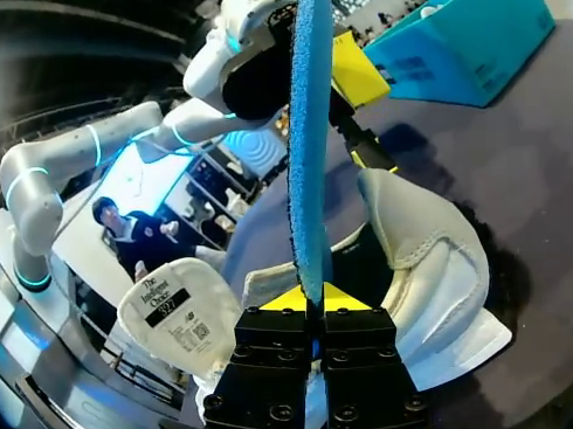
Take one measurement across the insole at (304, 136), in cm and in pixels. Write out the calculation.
True span ≈ 1.1 cm
Edge pixels: (290, 136), (326, 136)
Apparent span = 326 − 290 = 36 px
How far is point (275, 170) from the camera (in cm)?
357.1
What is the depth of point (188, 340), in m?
0.119
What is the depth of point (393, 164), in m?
0.189
